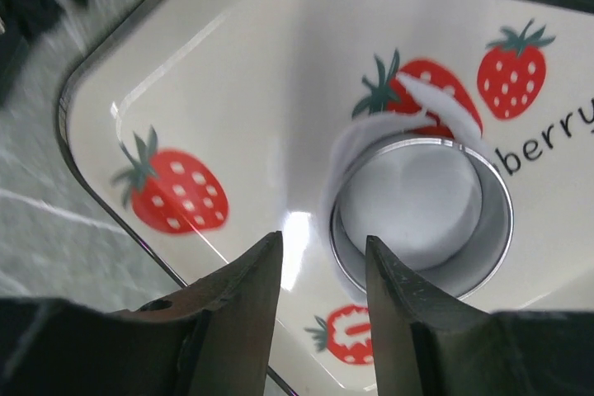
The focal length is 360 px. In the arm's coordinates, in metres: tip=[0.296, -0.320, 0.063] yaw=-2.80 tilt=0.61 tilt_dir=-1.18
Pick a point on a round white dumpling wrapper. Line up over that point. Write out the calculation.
Round white dumpling wrapper: pixel (403, 202)
Where the gripper would land: (330, 211)
Gap right in the image ~ 0.038 m
Gap up in the image ~ 0.006 m
Image right, in the arm's axes = (cos(yaw), sin(yaw)) = (cos(-2.80), sin(-2.80)) = (-0.942, -0.335)
Image up, in the arm's axes = (-sin(yaw), cos(yaw)) = (0.335, -0.942)
Move = gap right * image right + gap up * image up = 0.038 * (-0.942, -0.335) + 0.006 * (0.335, -0.942) = (-0.034, -0.018) m
Goal = tip + move = (0.296, -0.320) + (-0.034, -0.018) = (0.262, -0.338) m
Distance to move = sqrt((-0.034)**2 + (-0.018)**2) = 0.038 m
Lined up before the move (within 0.02 m)? 0.038 >= 0.02, so no
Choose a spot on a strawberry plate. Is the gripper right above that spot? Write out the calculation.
Strawberry plate: pixel (221, 99)
Where the gripper would land: (330, 211)
Gap right in the image ~ -0.055 m
Gap up in the image ~ 0.057 m
Image right, in the arm's axes = (cos(yaw), sin(yaw)) = (cos(-2.80), sin(-2.80)) = (-0.942, -0.335)
Image up, in the arm's axes = (-sin(yaw), cos(yaw)) = (0.335, -0.942)
Move = gap right * image right + gap up * image up = -0.055 * (-0.942, -0.335) + 0.057 * (0.335, -0.942) = (0.071, -0.035) m
Goal = tip + move = (0.296, -0.320) + (0.071, -0.035) = (0.367, -0.355) m
Distance to move = sqrt(0.071**2 + (-0.035)**2) = 0.079 m
Lined up (within 0.02 m)? 0.079 >= 0.02, so no
